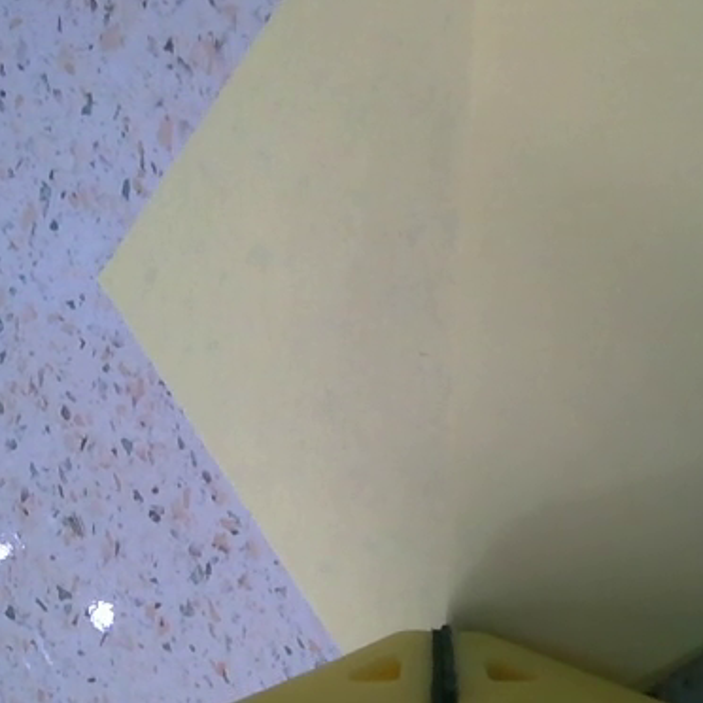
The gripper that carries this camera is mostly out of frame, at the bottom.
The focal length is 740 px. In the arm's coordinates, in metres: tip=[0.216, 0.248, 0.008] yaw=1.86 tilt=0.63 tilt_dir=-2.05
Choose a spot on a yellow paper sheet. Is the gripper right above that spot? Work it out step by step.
Yellow paper sheet: at (575, 280)
Where the gripper would land: (453, 664)
Offset right in the picture ≈ 0.016 m
Offset up in the picture ≈ 0.047 m
Picture right, in the arm's axes = (cos(yaw), sin(yaw)) = (cos(1.86), sin(1.86)) = (-0.285, 0.958)
Picture up, in the arm's axes = (-sin(yaw), cos(yaw)) = (-0.958, -0.285)
Move = offset right * picture right + offset up * picture up = 0.016 * (-0.285, 0.958) + 0.047 * (-0.958, -0.285) = (-0.050, 0.002) m
Target = tip + move = (0.216, 0.248) + (-0.050, 0.002) = (0.166, 0.250) m
Length of the move = sqrt((-0.050)^2 + 0.002^2) = 0.050 m
Lined up (within 0.02 m)? 0.050 >= 0.02, so no
